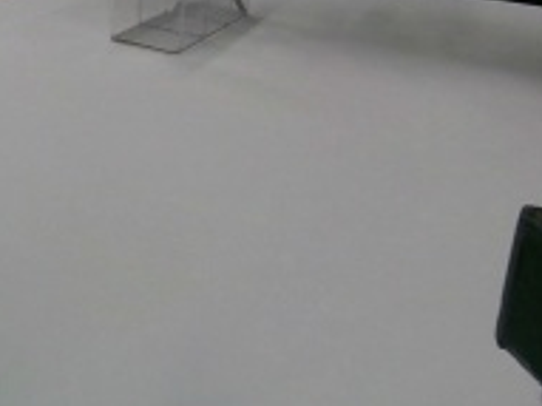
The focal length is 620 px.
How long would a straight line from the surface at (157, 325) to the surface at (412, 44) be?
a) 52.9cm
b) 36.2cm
b
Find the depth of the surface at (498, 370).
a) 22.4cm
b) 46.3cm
a
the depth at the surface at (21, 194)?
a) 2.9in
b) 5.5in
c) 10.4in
c
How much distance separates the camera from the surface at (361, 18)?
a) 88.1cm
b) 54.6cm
b
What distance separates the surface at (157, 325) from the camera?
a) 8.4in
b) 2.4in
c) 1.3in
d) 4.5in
a
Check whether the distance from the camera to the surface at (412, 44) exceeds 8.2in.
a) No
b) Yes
b
